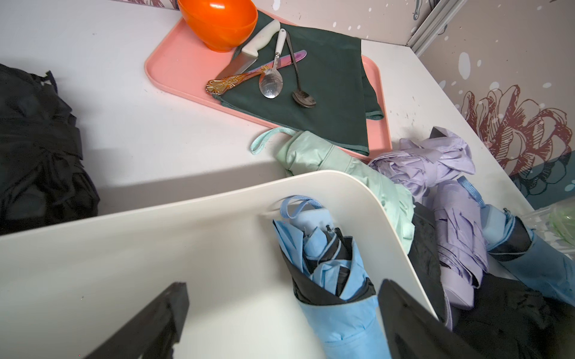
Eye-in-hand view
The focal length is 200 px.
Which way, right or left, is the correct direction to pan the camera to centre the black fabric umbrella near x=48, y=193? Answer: left
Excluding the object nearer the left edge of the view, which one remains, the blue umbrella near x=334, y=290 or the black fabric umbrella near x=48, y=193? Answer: the blue umbrella
